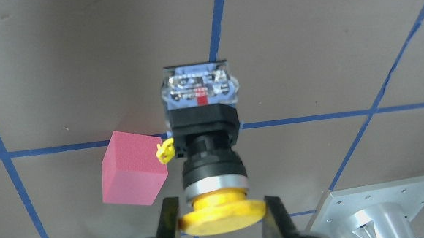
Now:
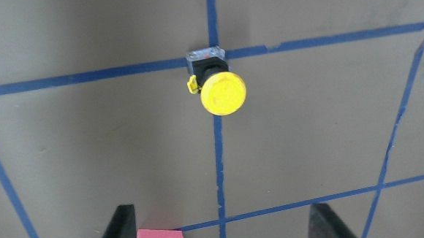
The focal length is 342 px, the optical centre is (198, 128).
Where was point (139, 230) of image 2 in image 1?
[114, 132]
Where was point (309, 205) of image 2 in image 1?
[298, 123]
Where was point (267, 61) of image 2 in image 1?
out of view
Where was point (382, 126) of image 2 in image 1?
[393, 41]
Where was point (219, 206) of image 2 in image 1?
hidden
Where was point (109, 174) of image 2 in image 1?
[82, 59]
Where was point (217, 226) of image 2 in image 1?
hidden
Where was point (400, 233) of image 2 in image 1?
[378, 162]
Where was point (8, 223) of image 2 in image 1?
out of view
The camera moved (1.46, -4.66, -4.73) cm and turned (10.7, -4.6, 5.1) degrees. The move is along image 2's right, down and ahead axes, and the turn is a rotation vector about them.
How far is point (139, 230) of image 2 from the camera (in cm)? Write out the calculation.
Match in image 1: (114, 132)
Lens distortion: small
With the camera's turn undone = (114, 132) rotated by (-10.7, 4.6, -5.1) degrees = (145, 202)
Shift in y = 202 - 230 = -28 px
Pixels from centre = 202 - 128 = 74 px
Depth = (focal length * move down - pixels from centre * move ahead) / shift = (342 * (-4.66) - 74 * (-4.73)) / (-28) = (-1593.72 - (-350.02)) / (-28) = -1243.7 / (-28) = 44.4 cm
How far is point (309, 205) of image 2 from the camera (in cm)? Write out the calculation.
Match in image 1: (298, 123)
Lens distortion: small
With the camera's turn undone = (298, 123) rotated by (-10.7, 4.6, -5.1) degrees = (332, 178)
Shift in y = 178 - 205 = -27 px
Pixels from centre = 178 - 128 = 50 px
Depth = (focal length * move down - pixels from centre * move ahead) / shift = (342 * (-4.66) - 50 * (-4.73)) / (-27) = (-1593.72 - (-236.5)) / (-27) = -1357.22 / (-27) = 50.3 cm
